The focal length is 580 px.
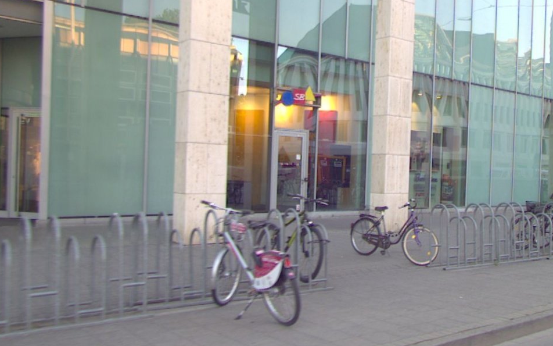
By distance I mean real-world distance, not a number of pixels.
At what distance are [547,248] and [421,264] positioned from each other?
3.27 meters

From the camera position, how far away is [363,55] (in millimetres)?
17455

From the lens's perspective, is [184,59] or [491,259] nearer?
[491,259]

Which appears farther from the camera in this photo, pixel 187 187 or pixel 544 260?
pixel 187 187

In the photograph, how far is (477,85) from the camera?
67.6ft

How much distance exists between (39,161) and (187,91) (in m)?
3.81

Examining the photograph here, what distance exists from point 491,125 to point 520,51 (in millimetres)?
3460

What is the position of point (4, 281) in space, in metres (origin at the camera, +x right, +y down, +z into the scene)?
(-3.27, 1.27, 7.43)

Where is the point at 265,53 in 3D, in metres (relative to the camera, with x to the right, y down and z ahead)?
(-0.32, -3.73, 18.79)

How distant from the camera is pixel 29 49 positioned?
560 inches

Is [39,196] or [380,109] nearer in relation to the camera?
[39,196]

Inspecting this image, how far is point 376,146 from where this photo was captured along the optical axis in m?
13.9

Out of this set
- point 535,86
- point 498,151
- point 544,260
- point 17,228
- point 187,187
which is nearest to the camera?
point 544,260

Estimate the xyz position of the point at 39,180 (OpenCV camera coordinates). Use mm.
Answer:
(-4794, 146, 12412)

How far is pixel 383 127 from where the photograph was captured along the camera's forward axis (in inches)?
539

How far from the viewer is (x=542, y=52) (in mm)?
22914

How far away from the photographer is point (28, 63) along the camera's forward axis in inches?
561

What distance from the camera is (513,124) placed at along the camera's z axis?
21.8 m

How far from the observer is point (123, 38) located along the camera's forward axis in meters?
13.5

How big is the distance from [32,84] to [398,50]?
869 cm

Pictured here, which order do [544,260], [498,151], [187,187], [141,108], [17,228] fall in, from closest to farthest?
[544,260]
[187,187]
[17,228]
[141,108]
[498,151]

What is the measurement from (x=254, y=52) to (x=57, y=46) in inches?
286

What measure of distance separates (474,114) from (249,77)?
27.2ft
